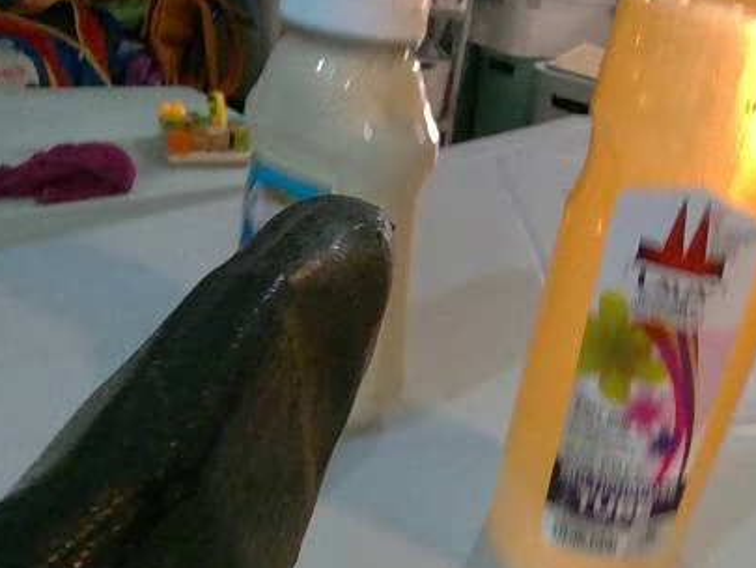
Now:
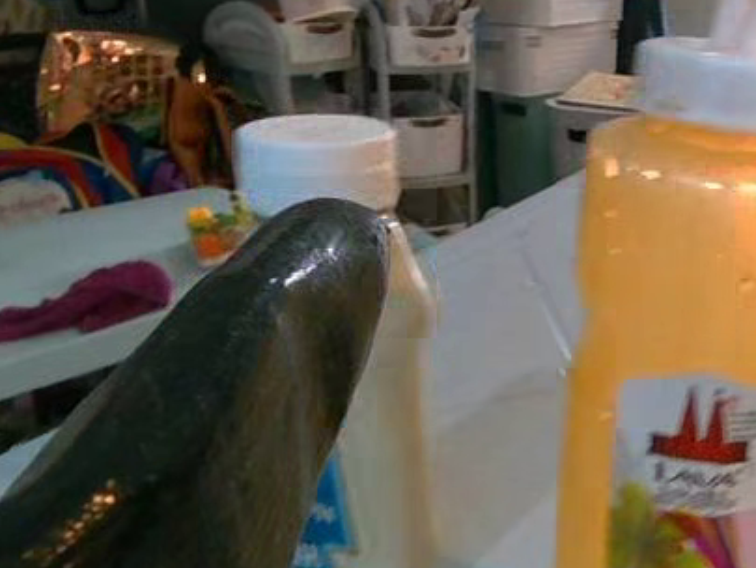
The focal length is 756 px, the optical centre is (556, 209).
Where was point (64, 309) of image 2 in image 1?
[23, 177]
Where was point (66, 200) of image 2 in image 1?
[34, 75]
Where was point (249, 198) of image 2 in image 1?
[292, 11]
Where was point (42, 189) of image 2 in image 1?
[10, 59]
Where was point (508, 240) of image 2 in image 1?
[492, 161]
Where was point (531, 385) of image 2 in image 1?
[502, 281]
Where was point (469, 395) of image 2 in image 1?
[443, 278]
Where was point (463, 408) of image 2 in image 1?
[437, 288]
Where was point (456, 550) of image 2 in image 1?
[420, 398]
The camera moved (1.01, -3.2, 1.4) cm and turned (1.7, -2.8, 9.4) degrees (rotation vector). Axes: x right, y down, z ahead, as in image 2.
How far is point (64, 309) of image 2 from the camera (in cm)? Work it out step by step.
In image 1: (23, 177)
Lens distortion: small
Without the rotation = (23, 177) rotated by (-1.7, 2.8, -9.4) degrees = (80, 282)
Shift in y = 282 − 309 = -27 px
Pixels from centre = 282 − 209 = 73 px
Depth = (focal length × move down − pixels from centre × move ahead) / shift = (756 × (-3.2) − 73 × 1.4) / (-27) = (-2419.2 − 102.2) / (-27) = -2521.4 / (-27) = 93.4 cm
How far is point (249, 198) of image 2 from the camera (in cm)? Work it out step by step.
In image 1: (292, 11)
Lens distortion: small
Without the rotation = (292, 11) rotated by (-1.7, 2.8, -9.4) degrees = (308, 79)
Shift in y = 79 − 198 = -119 px
Pixels from centre = 79 − 209 = -130 px
Depth = (focal length × move down − pixels from centre × move ahead) / shift = (756 × (-3.2) − (-130) × 1.4) / (-119) = (-2419.2 − (-182)) / (-119) = -2237.2 / (-119) = 18.8 cm
